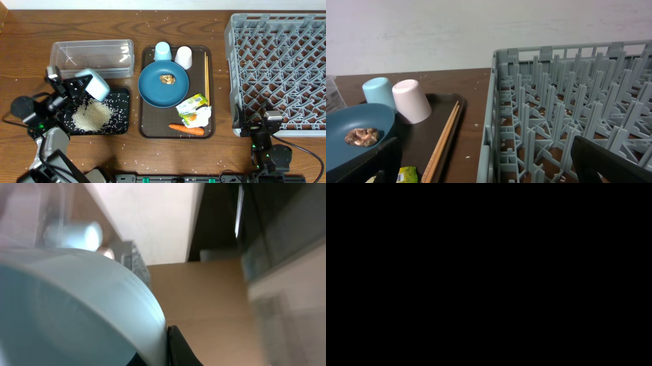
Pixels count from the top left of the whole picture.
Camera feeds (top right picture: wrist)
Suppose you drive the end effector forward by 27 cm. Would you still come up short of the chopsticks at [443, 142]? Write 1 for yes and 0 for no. 0
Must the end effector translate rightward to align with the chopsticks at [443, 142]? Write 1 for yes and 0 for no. 0
